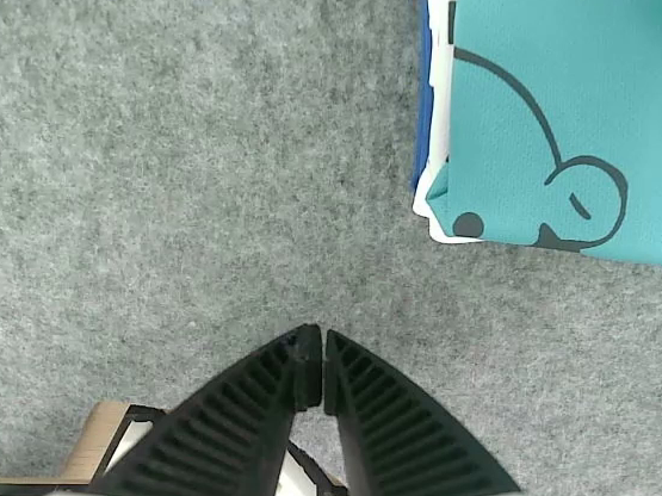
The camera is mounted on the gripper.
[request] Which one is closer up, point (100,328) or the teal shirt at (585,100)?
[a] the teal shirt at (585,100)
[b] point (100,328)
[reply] [a]
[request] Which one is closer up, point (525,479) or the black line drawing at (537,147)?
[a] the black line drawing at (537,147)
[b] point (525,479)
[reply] [a]
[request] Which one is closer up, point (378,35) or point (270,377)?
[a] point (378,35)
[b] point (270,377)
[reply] [b]
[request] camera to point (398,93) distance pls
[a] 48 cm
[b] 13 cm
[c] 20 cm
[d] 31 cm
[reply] [c]
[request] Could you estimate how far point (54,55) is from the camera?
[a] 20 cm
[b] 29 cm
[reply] [a]
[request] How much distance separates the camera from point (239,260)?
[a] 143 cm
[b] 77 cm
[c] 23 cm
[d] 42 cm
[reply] [c]
